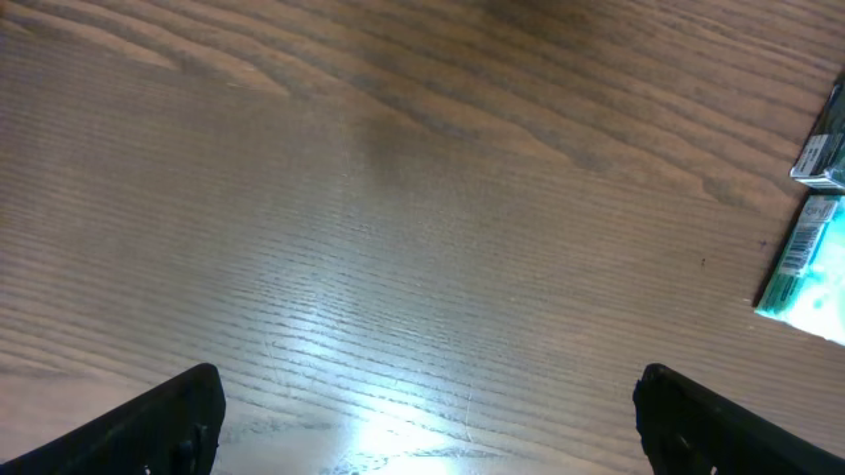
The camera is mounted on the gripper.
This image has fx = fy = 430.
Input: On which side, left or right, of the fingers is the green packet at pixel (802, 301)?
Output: right
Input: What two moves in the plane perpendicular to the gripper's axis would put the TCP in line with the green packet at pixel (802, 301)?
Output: 20.8 centimetres right and 6.2 centimetres down
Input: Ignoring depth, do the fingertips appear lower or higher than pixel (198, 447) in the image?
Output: higher
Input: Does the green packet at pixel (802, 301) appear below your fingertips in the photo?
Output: no
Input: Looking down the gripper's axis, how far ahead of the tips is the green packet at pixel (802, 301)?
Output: 12.5 centimetres
